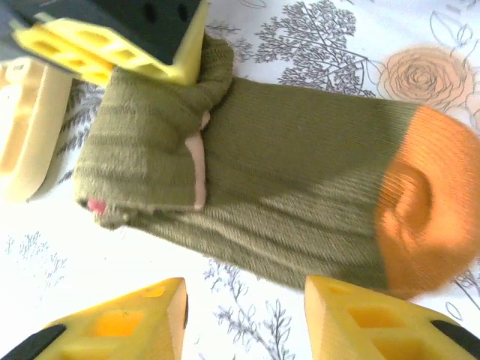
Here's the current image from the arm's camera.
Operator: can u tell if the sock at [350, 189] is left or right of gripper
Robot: right
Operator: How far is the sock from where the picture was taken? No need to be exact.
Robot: 0.12 meters
